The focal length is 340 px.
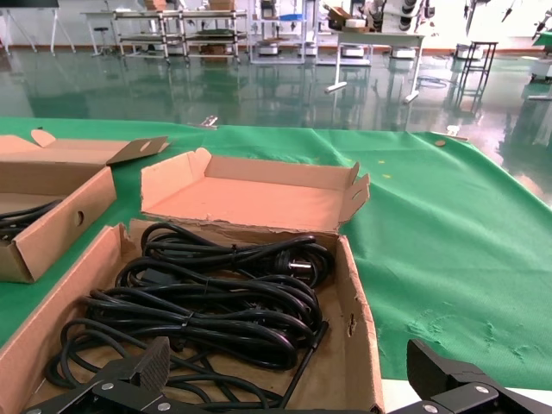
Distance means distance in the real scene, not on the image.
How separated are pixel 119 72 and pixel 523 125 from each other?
434.7 centimetres

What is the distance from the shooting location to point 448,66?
3902 millimetres

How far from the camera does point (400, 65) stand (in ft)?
13.24

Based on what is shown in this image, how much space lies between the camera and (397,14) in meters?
2.54

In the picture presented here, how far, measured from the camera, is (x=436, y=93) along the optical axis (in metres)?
3.19

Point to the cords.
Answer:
(216,294)

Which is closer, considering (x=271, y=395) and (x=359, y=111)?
(x=271, y=395)

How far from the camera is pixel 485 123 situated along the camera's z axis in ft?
8.49

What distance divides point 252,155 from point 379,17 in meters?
2.63

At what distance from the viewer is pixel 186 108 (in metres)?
3.08

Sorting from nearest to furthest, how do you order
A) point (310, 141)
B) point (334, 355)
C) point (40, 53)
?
point (334, 355), point (310, 141), point (40, 53)

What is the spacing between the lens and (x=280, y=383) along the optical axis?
249 millimetres

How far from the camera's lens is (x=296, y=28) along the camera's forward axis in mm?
4374

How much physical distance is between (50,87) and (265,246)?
4376mm

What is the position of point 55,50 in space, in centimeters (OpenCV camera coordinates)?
(-344.3, -245.3, 517.5)

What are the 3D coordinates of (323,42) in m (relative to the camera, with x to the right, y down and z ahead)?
(0.608, -2.189, 4.433)

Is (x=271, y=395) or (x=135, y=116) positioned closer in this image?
(x=271, y=395)

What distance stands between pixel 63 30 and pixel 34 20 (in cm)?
45.2
